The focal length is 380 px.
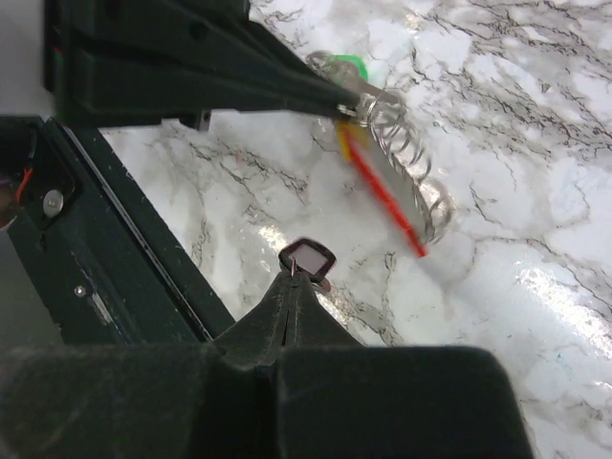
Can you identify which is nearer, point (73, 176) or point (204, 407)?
point (204, 407)

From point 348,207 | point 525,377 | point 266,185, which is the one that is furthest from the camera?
point 266,185

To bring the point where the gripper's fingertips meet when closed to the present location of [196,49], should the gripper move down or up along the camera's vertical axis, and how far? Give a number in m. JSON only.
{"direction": "up", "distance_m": 0.095}

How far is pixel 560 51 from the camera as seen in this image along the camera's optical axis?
241 millimetres

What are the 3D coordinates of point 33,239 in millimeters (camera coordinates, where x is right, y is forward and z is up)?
(-296, 400, -9)

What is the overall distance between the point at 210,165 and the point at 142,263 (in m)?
0.112

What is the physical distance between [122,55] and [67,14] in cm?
2.0

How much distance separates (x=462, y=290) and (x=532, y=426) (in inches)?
3.47

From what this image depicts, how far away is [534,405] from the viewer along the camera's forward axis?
0.223 meters

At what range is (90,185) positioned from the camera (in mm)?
385

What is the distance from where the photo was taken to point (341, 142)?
0.936ft

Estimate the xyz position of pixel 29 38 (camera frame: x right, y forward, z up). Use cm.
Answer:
(-10.4, 13.8, 7.2)

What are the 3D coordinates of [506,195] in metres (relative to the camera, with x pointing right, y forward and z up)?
(0.129, 0.242, 0.023)

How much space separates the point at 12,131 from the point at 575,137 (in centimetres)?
50.2

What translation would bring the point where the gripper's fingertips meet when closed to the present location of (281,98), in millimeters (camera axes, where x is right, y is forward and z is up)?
(-6, 24, 81)

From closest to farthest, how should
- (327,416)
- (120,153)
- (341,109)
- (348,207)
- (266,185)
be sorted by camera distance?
(327,416), (341,109), (348,207), (266,185), (120,153)

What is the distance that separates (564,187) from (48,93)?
0.912 ft

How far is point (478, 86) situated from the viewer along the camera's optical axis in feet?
0.843

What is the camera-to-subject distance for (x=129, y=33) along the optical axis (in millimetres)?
138

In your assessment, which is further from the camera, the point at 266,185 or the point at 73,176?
the point at 73,176

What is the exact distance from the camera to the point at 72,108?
5.83 inches

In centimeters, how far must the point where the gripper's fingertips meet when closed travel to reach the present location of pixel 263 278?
15.4

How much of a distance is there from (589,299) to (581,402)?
0.194ft

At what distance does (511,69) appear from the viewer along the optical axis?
251 millimetres

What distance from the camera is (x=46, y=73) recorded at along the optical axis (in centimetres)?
14.6

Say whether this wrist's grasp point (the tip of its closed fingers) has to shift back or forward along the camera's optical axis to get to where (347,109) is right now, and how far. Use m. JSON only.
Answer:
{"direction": "forward", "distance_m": 0.036}

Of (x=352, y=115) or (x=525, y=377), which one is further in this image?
(x=525, y=377)
